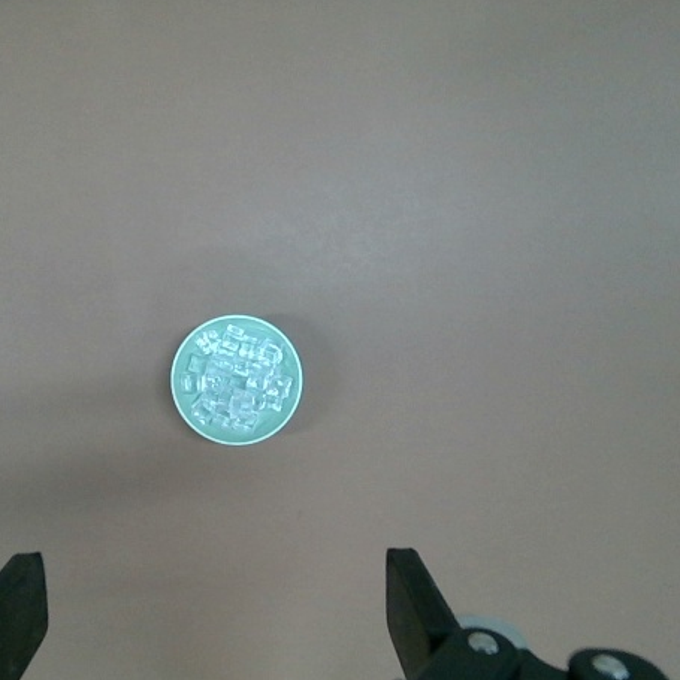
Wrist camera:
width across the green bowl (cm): 13.6
